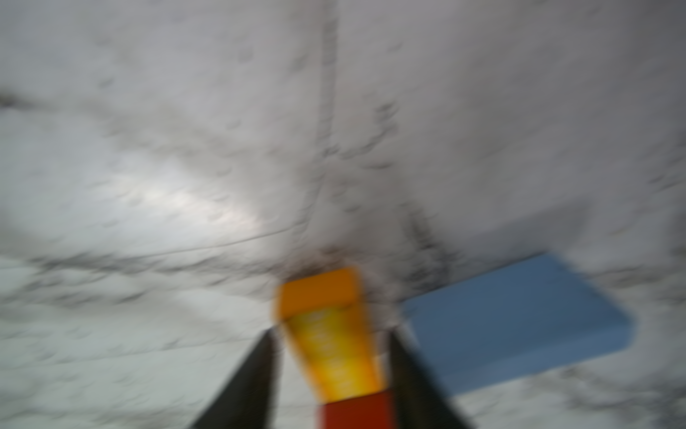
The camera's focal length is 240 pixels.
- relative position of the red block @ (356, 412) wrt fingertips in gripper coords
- 14 mm to the right, 59 mm down, 5 mm forward
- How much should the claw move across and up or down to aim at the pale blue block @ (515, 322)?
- 58 mm to the right, 23 mm up
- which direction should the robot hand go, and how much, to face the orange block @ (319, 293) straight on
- 4 mm to the left, 27 mm up
